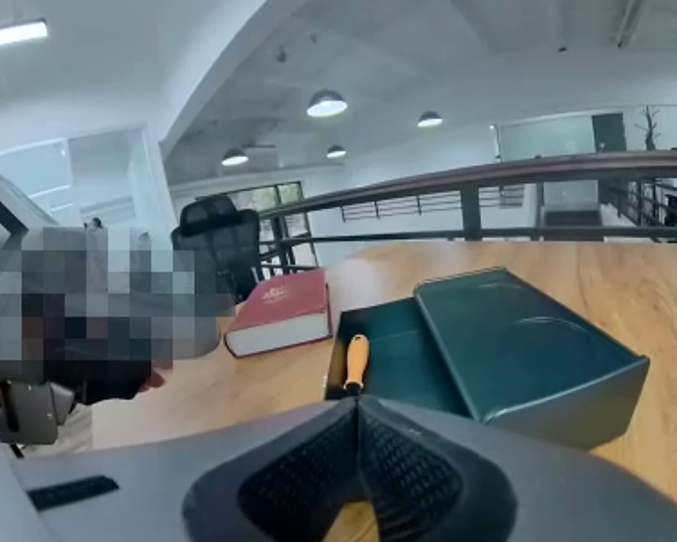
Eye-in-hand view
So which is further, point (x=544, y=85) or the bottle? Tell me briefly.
I don't see any bottle in this image.
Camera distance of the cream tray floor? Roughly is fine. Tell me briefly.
I can't find the cream tray floor in this picture.
